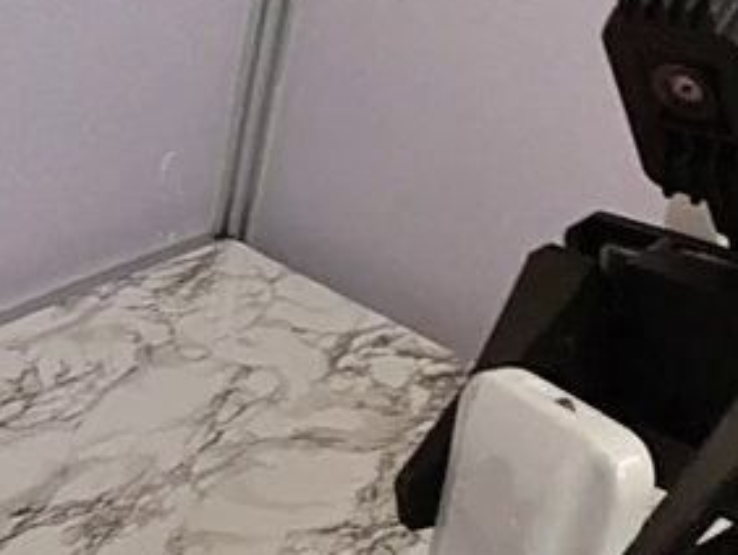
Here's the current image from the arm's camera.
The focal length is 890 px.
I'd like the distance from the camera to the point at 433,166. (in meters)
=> 0.854
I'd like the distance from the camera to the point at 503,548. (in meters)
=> 0.173
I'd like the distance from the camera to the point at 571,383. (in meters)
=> 0.224
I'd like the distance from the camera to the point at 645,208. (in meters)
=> 0.749
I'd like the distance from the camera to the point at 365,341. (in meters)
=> 0.817
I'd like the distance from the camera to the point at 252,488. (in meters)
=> 0.603
